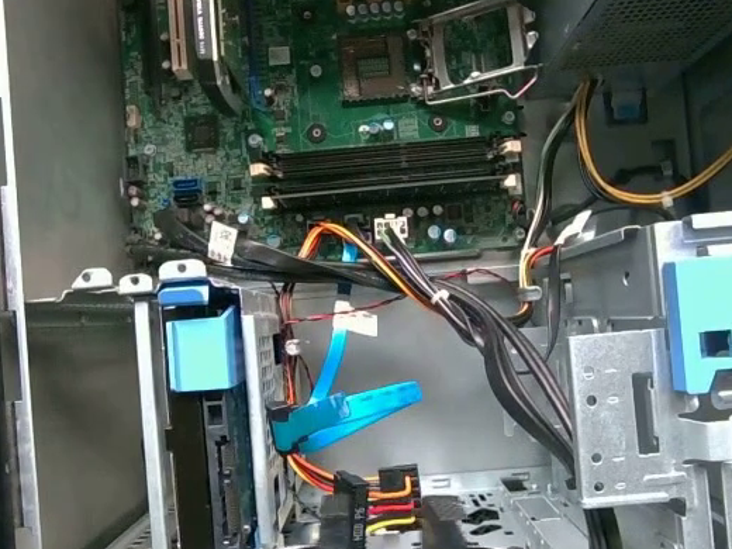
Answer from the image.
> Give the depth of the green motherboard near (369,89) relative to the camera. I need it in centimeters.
About 35.3 centimetres.
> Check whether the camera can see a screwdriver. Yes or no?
No.
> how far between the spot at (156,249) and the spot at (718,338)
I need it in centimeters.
About 25.7 centimetres.
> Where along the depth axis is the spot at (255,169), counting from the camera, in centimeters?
About 33.3 centimetres.
